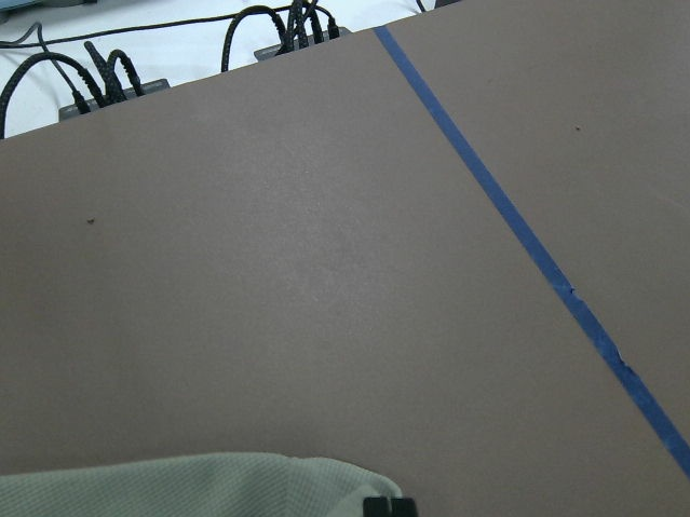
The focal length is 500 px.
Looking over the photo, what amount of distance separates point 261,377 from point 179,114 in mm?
176

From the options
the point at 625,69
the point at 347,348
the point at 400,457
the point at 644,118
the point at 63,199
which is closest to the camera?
the point at 400,457

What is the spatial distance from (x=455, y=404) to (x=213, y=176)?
18.2cm

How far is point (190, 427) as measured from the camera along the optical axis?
22.5cm

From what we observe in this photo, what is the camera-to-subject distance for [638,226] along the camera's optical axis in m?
0.285

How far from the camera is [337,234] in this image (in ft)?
0.905

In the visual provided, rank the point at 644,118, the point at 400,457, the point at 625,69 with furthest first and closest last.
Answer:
the point at 625,69 → the point at 644,118 → the point at 400,457

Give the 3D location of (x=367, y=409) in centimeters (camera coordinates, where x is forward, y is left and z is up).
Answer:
(23.1, -1.1, -7.0)

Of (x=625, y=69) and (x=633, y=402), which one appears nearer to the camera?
(x=633, y=402)

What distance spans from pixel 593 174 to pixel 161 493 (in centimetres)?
28.8

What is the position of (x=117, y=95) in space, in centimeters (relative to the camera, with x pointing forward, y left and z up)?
(34.6, 15.8, 11.3)

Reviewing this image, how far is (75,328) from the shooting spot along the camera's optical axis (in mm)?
245

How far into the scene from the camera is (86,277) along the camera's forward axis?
10.18 inches

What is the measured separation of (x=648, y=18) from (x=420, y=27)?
17.5 cm

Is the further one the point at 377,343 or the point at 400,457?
the point at 377,343

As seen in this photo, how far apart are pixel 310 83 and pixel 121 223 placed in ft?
0.489

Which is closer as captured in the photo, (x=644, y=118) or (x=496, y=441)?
(x=496, y=441)

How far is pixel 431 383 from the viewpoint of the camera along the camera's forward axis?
23.9cm

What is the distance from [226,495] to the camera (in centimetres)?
20.9

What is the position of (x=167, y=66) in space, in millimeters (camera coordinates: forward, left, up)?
(457, 162, 176)

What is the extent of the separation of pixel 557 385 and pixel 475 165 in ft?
0.442

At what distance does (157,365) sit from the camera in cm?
23.8

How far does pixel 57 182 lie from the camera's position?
28.5 cm
